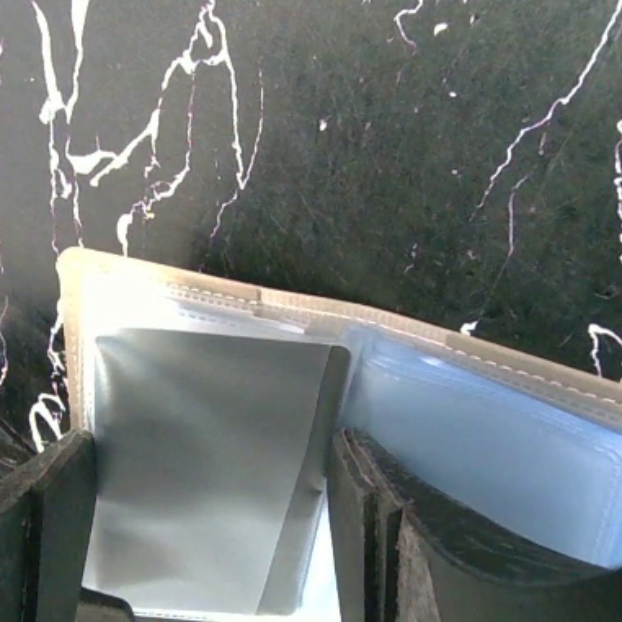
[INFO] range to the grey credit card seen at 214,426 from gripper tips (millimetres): 7
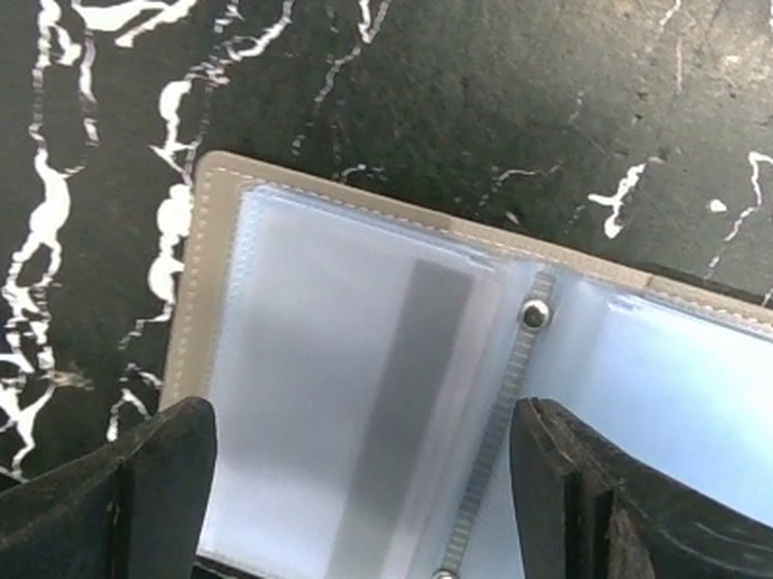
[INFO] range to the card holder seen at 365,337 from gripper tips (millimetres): 33
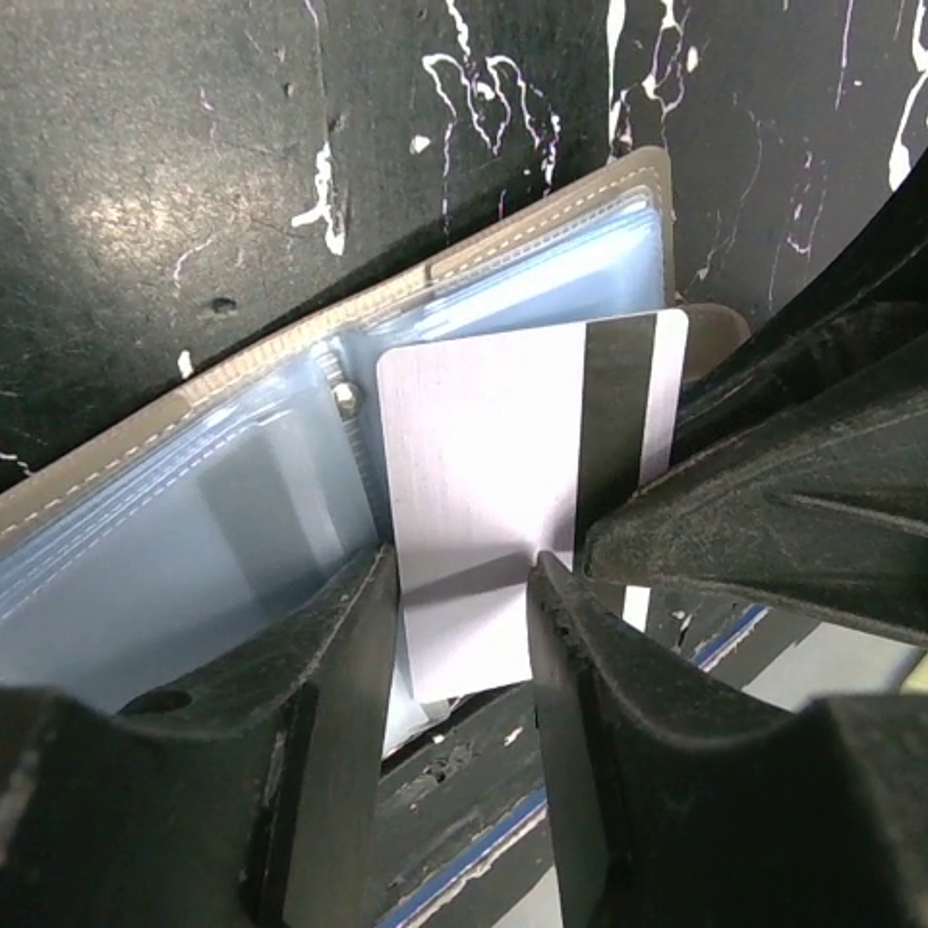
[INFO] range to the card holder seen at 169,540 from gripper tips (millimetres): 57
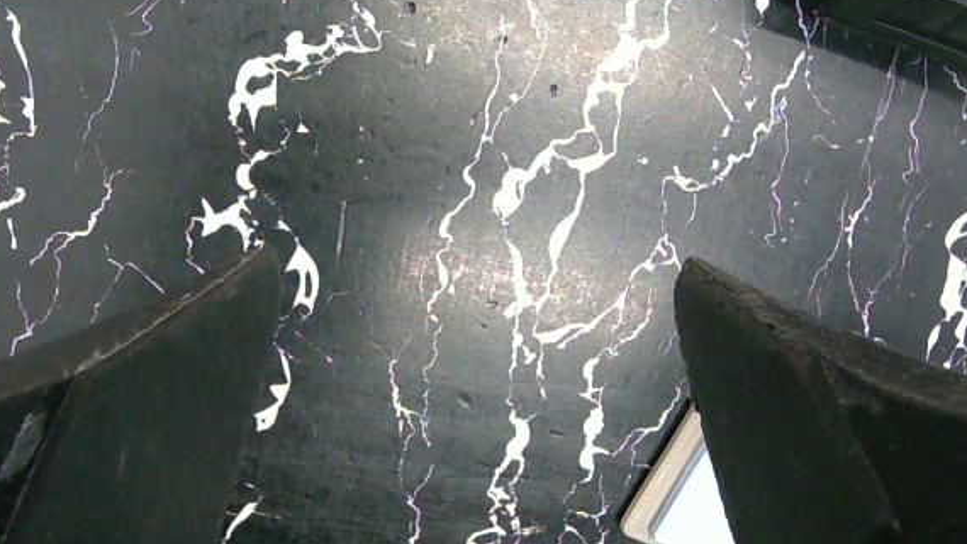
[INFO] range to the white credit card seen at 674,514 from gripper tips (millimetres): 212
